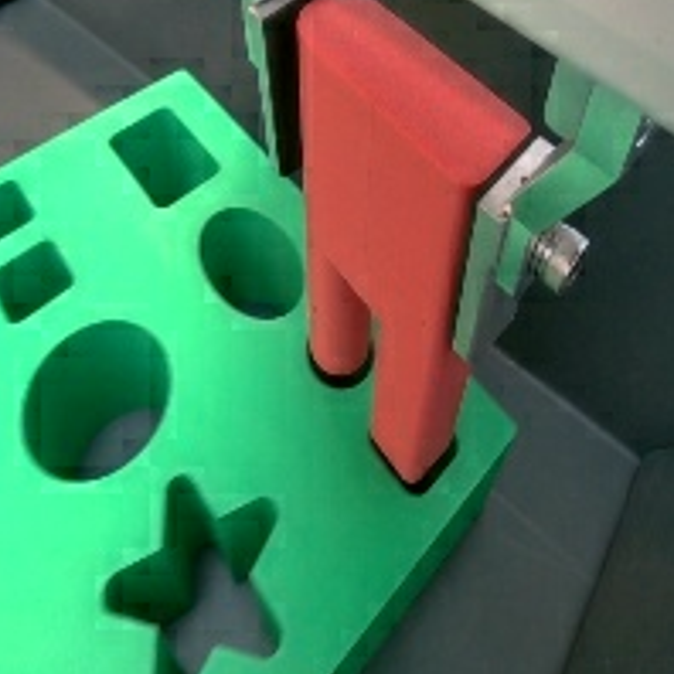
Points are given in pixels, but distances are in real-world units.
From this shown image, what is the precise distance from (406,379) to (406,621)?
9.7cm

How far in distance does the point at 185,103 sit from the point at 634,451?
10.24 inches

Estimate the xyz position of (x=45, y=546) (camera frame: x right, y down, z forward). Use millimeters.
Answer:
(-93, 50, 173)

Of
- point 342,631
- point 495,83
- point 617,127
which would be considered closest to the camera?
point 617,127

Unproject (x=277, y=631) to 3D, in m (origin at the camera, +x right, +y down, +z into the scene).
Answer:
(-0.019, 0.070, 0.169)

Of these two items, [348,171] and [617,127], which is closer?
[617,127]

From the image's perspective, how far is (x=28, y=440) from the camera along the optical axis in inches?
7.72

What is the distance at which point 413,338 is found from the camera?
141 millimetres

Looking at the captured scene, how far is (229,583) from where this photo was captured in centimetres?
21.7

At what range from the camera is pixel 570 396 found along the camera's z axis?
0.256 metres

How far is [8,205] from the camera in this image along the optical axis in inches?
10.09

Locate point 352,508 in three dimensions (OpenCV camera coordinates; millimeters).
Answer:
(5, 44, 181)

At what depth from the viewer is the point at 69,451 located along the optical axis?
0.230 metres

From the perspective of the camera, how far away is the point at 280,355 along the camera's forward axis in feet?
0.686

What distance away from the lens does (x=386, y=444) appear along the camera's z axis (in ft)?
0.591

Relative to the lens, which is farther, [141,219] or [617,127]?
[141,219]

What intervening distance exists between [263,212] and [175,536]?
113mm

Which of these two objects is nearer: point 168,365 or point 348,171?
point 348,171

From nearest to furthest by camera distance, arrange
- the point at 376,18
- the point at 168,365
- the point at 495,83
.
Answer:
the point at 376,18 < the point at 168,365 < the point at 495,83

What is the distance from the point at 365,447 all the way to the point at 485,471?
43 mm

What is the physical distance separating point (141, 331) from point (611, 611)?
203 mm

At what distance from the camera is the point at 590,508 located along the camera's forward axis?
234 millimetres

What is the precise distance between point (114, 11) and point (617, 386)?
0.366 metres
